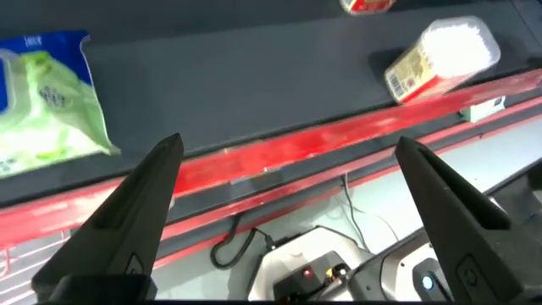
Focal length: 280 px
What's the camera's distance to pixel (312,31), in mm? About 363 mm.
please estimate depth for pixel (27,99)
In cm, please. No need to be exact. About 21 cm.
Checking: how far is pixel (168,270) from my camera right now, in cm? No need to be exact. About 111 cm.
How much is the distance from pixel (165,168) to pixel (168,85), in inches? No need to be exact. About 9 in.
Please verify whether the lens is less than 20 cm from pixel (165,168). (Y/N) Y.
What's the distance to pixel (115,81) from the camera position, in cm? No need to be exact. About 29 cm.
